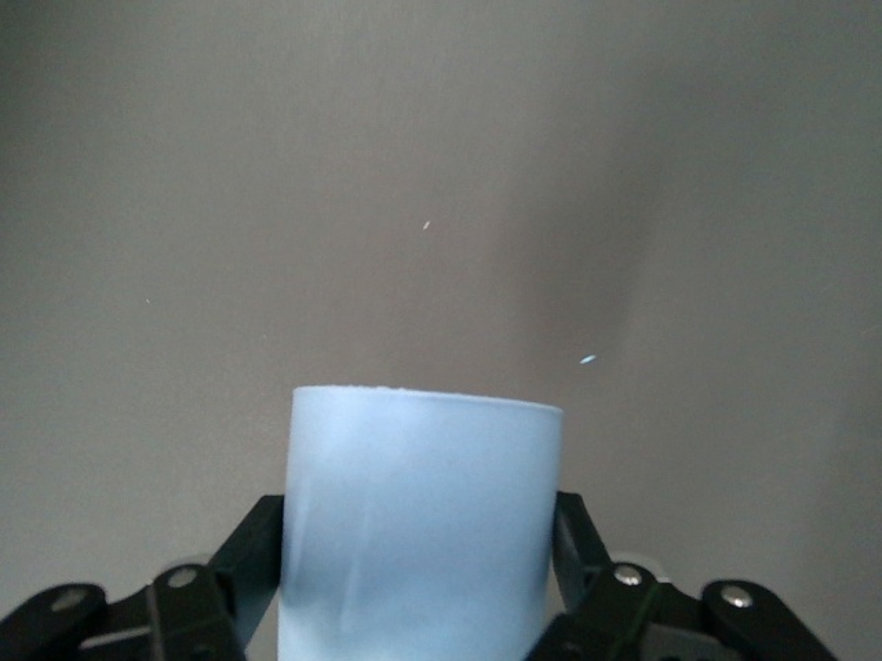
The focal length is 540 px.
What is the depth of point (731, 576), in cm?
40.9
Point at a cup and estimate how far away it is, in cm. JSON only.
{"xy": [421, 492], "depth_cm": 10.8}
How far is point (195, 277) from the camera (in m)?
0.382
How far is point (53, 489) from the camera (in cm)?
38.8
